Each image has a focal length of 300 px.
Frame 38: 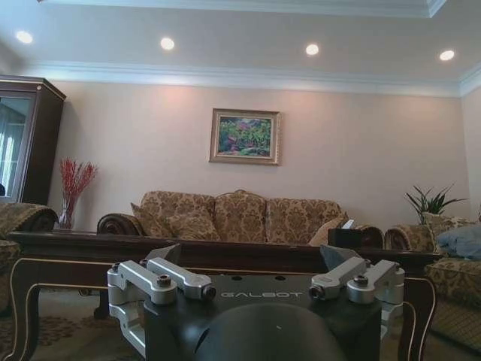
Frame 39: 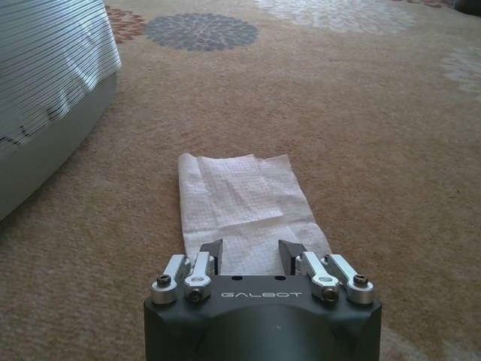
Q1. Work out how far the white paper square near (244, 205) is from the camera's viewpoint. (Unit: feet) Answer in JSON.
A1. {"estimate_ft": 0.9}

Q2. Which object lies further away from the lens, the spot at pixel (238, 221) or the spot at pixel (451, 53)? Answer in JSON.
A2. {"estimate": "spot at pixel (451, 53)"}

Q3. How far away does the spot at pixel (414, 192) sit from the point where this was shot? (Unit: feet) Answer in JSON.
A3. {"estimate_ft": 1.0}

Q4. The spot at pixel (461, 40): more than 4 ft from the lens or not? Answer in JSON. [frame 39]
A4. {"estimate": false}

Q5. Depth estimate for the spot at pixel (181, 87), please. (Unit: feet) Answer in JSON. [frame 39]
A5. {"estimate_ft": 1.4}

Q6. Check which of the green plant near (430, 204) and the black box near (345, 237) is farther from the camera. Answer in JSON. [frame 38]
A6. {"estimate": "green plant"}

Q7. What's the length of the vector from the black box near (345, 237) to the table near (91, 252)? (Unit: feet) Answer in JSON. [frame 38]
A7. {"estimate_ft": 3.6}

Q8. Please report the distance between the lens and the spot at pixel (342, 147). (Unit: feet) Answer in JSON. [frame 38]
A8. {"estimate_ft": 11.3}

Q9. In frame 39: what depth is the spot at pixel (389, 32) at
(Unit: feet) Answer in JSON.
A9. {"estimate_ft": 2.3}

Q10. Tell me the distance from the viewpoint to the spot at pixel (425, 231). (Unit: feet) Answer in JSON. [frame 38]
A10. {"estimate_ft": 6.6}

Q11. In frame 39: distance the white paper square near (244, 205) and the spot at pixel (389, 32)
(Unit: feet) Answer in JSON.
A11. {"estimate_ft": 2.3}

